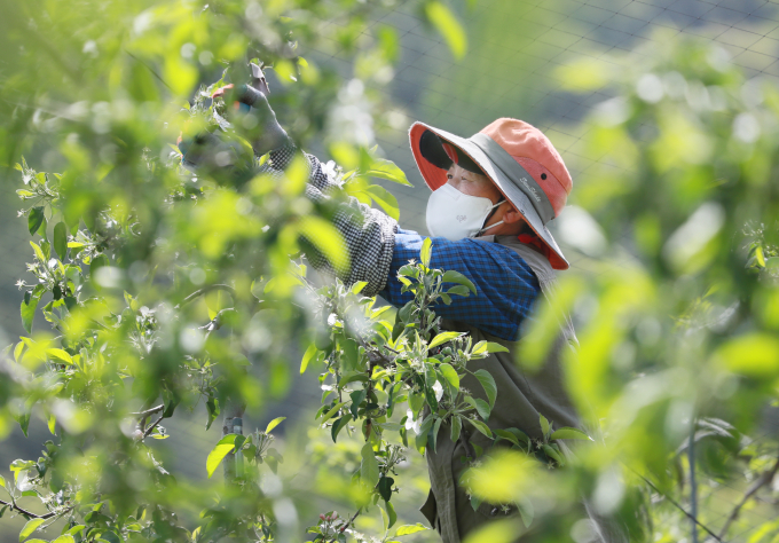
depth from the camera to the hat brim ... 1.83 metres
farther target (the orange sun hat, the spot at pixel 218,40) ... the orange sun hat
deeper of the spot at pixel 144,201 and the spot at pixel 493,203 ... the spot at pixel 493,203
